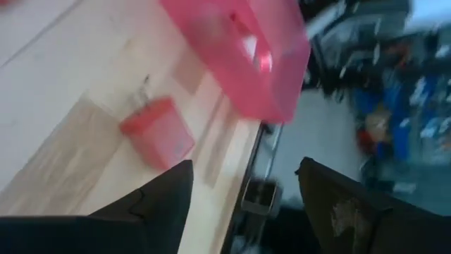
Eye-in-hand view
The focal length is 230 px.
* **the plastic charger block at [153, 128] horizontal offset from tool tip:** 7 centimetres left.
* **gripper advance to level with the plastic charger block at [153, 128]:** 9 centimetres.
